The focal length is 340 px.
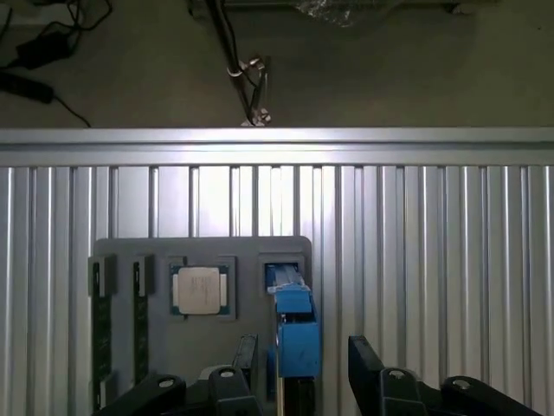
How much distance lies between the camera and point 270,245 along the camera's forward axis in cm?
31.7

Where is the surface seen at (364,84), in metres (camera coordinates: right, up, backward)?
(0.303, 0.436, -1.163)

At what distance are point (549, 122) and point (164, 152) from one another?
4.447 ft

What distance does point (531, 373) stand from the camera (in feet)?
1.050

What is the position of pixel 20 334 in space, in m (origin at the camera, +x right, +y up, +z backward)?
(-0.246, -0.117, -0.324)

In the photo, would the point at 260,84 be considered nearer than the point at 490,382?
No

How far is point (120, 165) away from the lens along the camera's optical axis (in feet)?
1.082

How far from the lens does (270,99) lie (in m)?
1.162

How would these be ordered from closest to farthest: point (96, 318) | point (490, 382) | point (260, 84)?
1. point (96, 318)
2. point (490, 382)
3. point (260, 84)

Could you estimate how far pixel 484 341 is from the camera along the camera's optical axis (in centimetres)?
32.2

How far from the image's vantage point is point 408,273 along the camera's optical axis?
32.4cm

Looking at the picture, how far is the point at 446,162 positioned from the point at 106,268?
1.078 ft

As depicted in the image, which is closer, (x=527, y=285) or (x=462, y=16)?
(x=527, y=285)

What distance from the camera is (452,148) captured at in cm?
32.8

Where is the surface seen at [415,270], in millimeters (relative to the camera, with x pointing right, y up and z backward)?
(133, -56, -324)

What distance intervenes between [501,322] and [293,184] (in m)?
0.239

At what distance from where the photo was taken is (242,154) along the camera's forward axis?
329 millimetres

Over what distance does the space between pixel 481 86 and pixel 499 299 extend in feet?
3.629

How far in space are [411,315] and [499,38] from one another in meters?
1.282

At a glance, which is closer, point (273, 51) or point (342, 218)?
point (342, 218)

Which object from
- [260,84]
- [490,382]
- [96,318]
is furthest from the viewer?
[260,84]

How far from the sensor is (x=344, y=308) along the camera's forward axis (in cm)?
32.3

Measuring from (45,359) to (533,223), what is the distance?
1.601 ft
